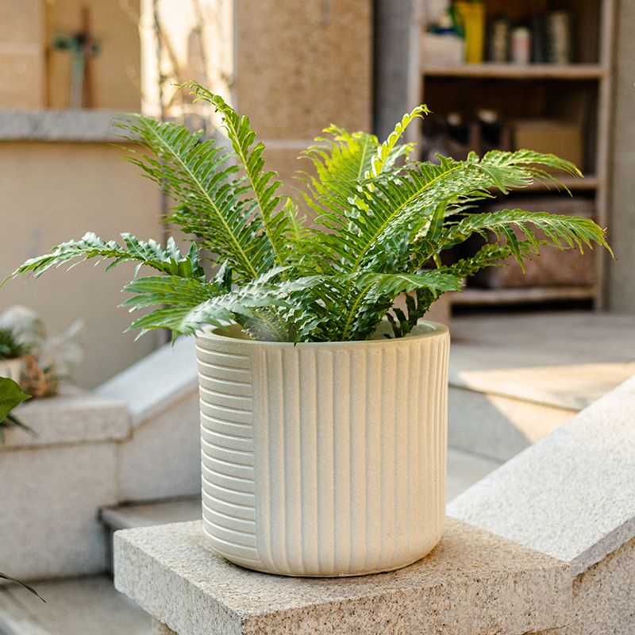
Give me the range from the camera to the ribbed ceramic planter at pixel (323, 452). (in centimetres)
Somewhere near 129.3 cm.

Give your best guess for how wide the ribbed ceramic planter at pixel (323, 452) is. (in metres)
0.239 m or so.

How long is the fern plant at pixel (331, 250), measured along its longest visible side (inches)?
Maybe 23.4 in.

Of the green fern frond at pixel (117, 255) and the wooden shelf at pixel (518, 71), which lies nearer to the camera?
The green fern frond is closer.

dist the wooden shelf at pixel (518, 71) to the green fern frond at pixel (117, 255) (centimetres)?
~244.8 cm

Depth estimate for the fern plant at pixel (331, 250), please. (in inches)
The depth is 52.9 in.

